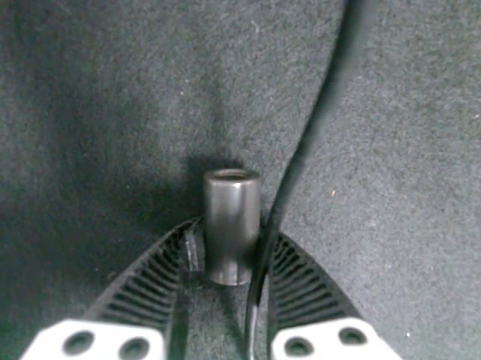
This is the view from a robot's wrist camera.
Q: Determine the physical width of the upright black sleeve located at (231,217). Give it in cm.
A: 1.8cm
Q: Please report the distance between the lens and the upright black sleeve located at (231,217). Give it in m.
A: 0.104m
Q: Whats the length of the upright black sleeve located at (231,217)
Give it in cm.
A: 3.8cm
